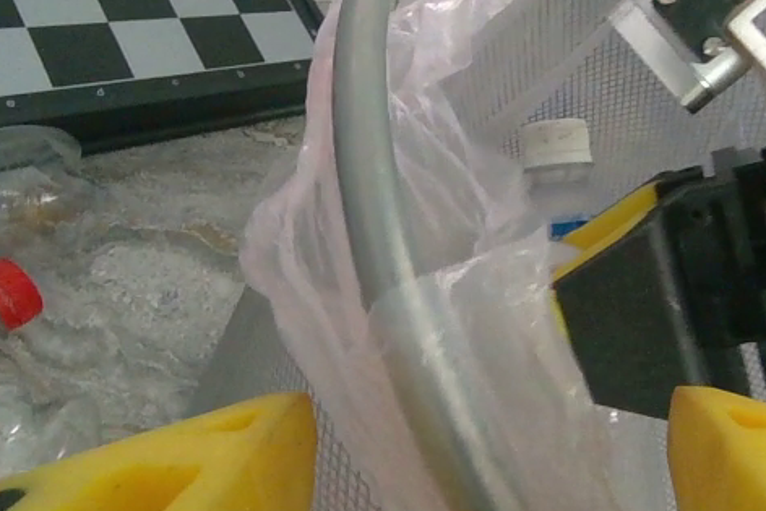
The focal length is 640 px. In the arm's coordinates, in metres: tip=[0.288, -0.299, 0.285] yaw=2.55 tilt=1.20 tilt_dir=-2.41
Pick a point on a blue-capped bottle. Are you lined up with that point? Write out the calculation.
Blue-capped bottle: pixel (20, 185)
Spot straight below the gripper: (489, 425)
Error right in the picture ≈ -0.113 m
Error up in the picture ≈ 0.147 m
Picture right, in the arm's axes = (cos(yaw), sin(yaw)) = (cos(2.55), sin(2.55)) = (-0.830, 0.558)
Picture up, in the arm's axes = (-sin(yaw), cos(yaw)) = (-0.558, -0.830)
Move = error right · picture right + error up · picture up = -0.113 · (-0.830, 0.558) + 0.147 · (-0.558, -0.830) = (0.012, -0.185) m
Target = tip + move = (0.288, -0.299) + (0.012, -0.185) = (0.300, -0.484) m
Distance to move = √(0.012² + (-0.185)²) = 0.185 m
Lined up (within 0.02 m)? 0.185 ≥ 0.02, so no
